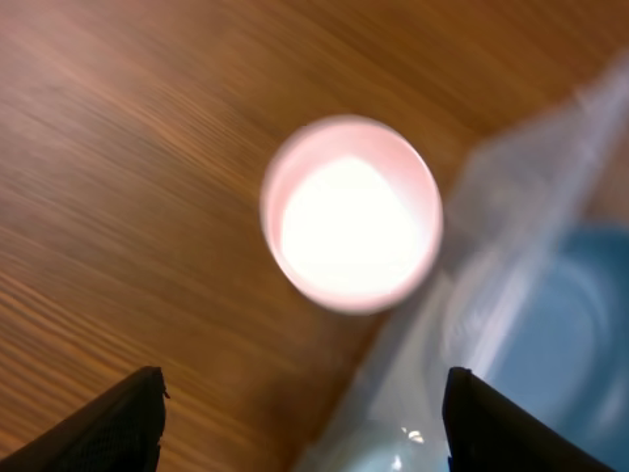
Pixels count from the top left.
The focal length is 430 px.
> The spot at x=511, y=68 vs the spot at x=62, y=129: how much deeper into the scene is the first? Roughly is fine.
The depth of the spot at x=511, y=68 exceeds that of the spot at x=62, y=129 by 9 cm.
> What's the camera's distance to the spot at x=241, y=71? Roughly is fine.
The depth of the spot at x=241, y=71 is 30 cm.
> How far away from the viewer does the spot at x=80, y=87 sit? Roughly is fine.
In camera coordinates, the spot at x=80, y=87 has a depth of 27 cm.
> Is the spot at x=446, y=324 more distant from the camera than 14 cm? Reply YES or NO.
YES
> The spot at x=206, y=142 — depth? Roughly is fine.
The estimated depth of the spot at x=206, y=142 from the camera is 29 cm.
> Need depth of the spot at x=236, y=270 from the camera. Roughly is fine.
The depth at the spot at x=236, y=270 is 30 cm.
